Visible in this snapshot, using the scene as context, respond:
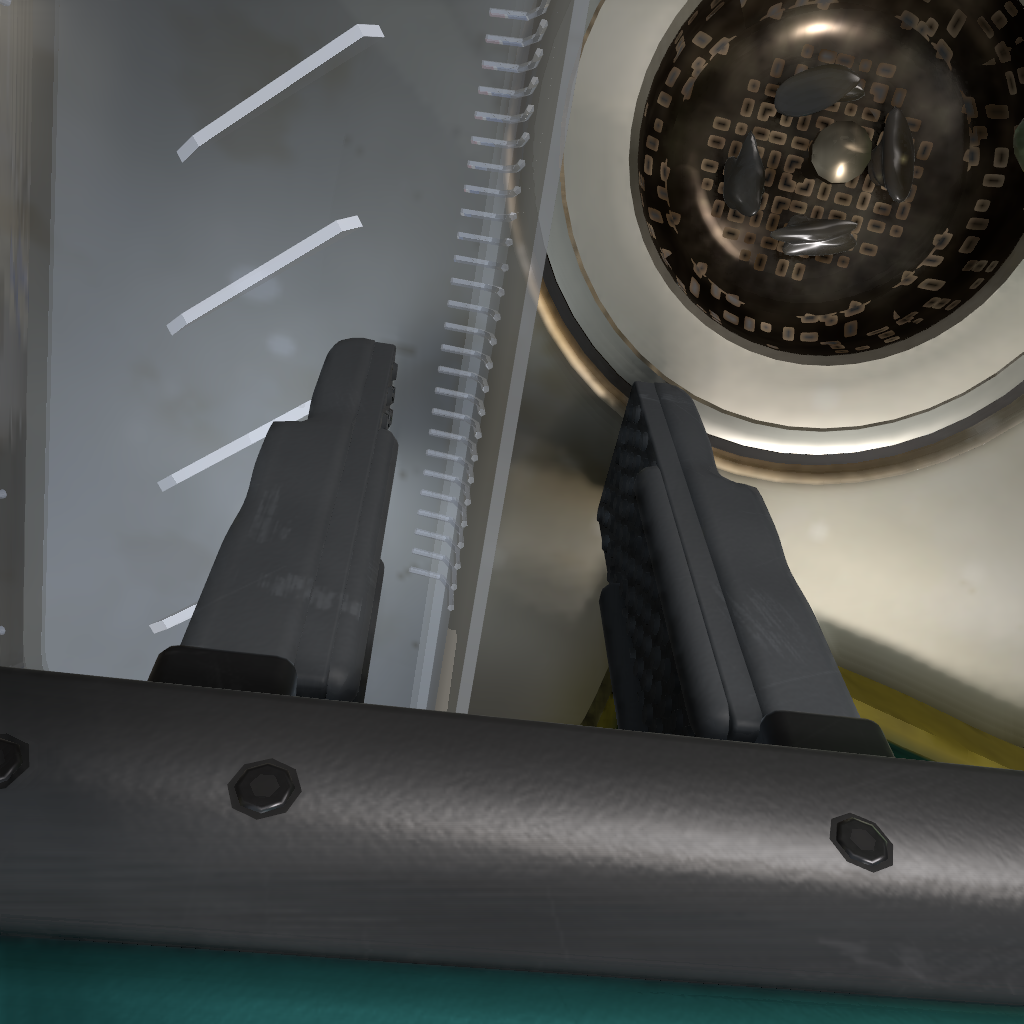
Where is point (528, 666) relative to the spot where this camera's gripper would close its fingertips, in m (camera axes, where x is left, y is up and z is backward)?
(-0.005, -0.045, -0.027)

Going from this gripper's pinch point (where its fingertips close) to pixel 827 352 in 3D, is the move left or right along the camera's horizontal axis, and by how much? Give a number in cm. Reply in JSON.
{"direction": "right", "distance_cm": 5.9}

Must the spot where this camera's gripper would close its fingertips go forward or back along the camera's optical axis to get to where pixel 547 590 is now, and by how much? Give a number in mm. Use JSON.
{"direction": "forward", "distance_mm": 22}

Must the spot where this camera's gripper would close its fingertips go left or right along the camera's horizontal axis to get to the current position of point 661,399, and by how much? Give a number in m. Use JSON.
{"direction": "right", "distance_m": 0.026}

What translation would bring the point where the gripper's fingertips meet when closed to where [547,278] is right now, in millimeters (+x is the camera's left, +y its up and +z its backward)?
(-8, 29, -9)

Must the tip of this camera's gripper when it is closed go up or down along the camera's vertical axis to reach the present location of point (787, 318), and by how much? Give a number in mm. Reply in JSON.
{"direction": "up", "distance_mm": 25}

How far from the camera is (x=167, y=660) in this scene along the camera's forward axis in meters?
0.08

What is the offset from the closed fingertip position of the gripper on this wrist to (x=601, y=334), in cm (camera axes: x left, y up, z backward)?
(-1.8, 1.9, -1.0)

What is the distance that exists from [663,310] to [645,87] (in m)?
0.04

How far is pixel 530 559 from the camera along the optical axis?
0.17 metres

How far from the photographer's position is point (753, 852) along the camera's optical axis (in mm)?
62

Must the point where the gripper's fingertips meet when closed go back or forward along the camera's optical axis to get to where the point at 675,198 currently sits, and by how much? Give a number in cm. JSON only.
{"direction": "forward", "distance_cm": 1.9}

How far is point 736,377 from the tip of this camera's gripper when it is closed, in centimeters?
4.4

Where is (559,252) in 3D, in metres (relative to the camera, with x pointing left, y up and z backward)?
(-0.009, 0.047, -0.159)

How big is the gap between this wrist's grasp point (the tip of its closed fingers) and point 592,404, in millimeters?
21

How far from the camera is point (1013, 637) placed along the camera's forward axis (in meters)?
0.17

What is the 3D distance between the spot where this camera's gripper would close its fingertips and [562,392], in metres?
0.02

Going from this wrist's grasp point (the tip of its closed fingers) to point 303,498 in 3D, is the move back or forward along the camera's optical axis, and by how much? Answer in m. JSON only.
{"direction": "back", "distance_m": 0.050}

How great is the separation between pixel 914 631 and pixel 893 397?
1.83 inches
